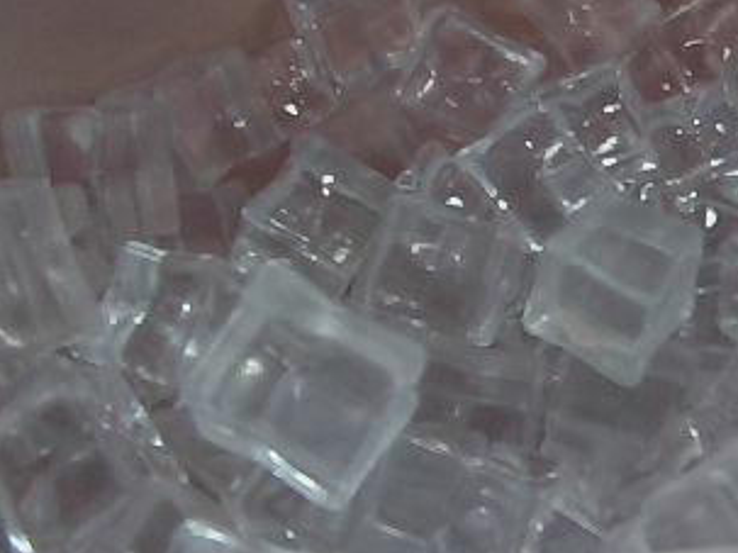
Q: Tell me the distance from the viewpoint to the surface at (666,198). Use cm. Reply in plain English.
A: Close to 20.6 centimetres.
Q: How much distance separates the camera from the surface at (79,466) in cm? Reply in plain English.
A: Its depth is about 15.9 centimetres.
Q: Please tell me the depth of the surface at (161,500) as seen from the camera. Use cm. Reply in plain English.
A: Maybe 15.2 centimetres.
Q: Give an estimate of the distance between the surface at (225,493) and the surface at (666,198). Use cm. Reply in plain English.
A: Roughly 9.7 centimetres.
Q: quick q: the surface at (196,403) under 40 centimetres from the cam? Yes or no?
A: Yes
